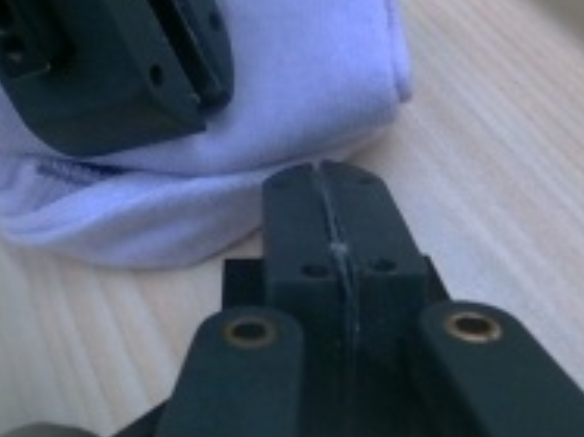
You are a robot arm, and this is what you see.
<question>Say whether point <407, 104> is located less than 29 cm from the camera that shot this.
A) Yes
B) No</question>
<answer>A</answer>
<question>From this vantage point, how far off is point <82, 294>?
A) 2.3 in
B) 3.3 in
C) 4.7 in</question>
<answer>C</answer>
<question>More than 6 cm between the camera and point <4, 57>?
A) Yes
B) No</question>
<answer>A</answer>
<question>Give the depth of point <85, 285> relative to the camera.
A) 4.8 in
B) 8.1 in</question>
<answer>A</answer>
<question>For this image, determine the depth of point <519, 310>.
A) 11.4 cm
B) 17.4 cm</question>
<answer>A</answer>
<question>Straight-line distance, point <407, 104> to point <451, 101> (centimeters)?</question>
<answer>0.8 cm</answer>
